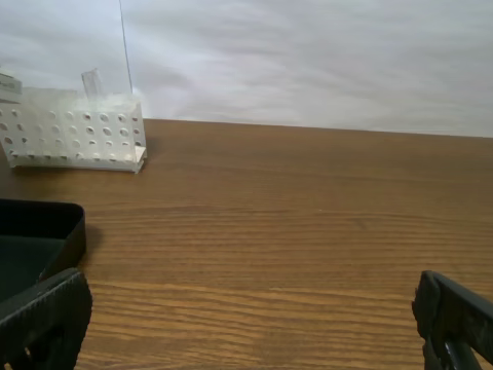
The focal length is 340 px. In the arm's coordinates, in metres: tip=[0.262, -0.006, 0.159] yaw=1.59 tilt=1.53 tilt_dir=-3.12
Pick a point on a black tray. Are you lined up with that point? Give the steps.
Black tray: pixel (16, 242)
Spot straight below the gripper: below the picture
Gap right in the picture: about -0.234 m
Gap up in the picture: about 0.188 m
Picture right, in the arm's axes = (cos(yaw), sin(yaw)) = (cos(1.59), sin(1.59)) = (-0.019, 1.000)
Picture up, in the arm's axes = (-sin(yaw), cos(yaw)) = (-1.000, -0.019)
Move = gap right * picture right + gap up * picture up = -0.234 * (-0.019, 1.000) + 0.188 * (-1.000, -0.019) = (-0.184, -0.238) m
Target = tip + move = (0.262, -0.006) + (-0.184, -0.238) = (0.078, -0.244) m
Length of the move = sqrt((-0.184)^2 + (-0.238)^2) = 0.301 m
Lined up (within 0.02 m)? 0.301 >= 0.02, so no
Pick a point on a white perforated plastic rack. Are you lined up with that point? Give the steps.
White perforated plastic rack: pixel (62, 130)
Spot straight below the gripper: below the picture
Gap right in the picture: about -0.250 m
Gap up in the picture: about 0.337 m
Picture right, in the arm's axes = (cos(yaw), sin(yaw)) = (cos(1.59), sin(1.59)) = (-0.019, 1.000)
Picture up, in the arm's axes = (-sin(yaw), cos(yaw)) = (-1.000, -0.019)
Move = gap right * picture right + gap up * picture up = -0.250 * (-0.019, 1.000) + 0.337 * (-1.000, -0.019) = (-0.332, -0.256) m
Target = tip + move = (0.262, -0.006) + (-0.332, -0.256) = (-0.070, -0.262) m
Length of the move = sqrt((-0.332)^2 + (-0.256)^2) = 0.419 m
Lined up (within 0.02 m)? 0.419 >= 0.02, so no
